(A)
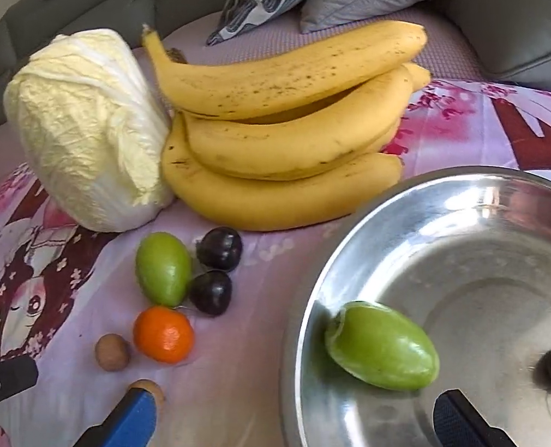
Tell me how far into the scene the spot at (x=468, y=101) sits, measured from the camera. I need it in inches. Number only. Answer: 11
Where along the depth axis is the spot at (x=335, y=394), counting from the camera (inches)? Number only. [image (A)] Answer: 6
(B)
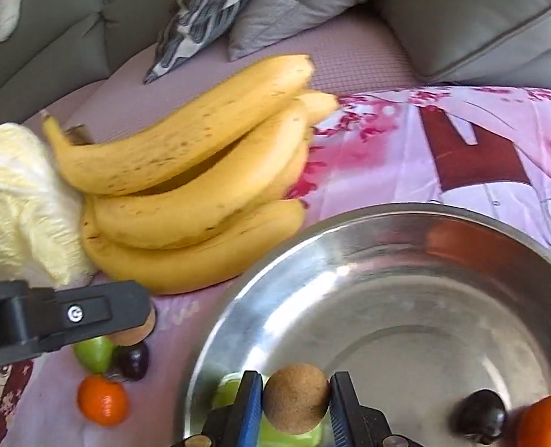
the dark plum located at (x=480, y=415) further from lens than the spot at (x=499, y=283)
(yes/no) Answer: no
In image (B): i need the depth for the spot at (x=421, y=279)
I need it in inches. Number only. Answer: 7
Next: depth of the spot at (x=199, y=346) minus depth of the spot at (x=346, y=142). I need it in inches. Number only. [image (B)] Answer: -5
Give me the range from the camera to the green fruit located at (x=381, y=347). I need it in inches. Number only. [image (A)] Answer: 5
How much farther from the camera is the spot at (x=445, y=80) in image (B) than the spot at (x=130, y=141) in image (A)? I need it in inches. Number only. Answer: 5
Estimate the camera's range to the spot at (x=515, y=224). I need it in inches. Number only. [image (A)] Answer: 7
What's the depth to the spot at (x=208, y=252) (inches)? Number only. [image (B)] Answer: 9
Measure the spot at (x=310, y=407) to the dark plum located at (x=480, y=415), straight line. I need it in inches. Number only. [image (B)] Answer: 3
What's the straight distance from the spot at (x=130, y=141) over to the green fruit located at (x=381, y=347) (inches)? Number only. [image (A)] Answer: 7
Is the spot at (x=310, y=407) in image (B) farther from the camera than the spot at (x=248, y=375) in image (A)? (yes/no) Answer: no
